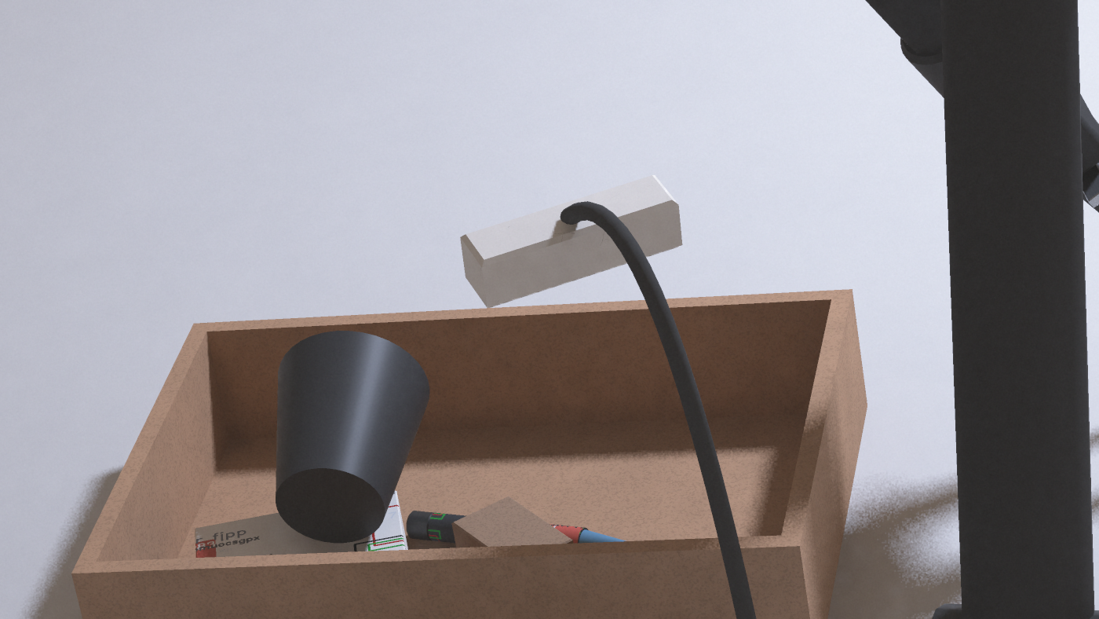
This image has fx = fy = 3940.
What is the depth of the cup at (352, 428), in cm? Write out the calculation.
Physical size ~ 11.2 cm
Endpoints: (349, 541), (355, 331)
Size in the image = sqrt((355 - 349)**2 + (541 - 331)**2) = 210 px
Depth = focal length * physical size / size in the image = 3940 * 11.2 / 210 = 210.1 cm
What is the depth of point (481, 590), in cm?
199.6
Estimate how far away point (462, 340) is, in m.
2.219
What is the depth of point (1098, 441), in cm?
213.8
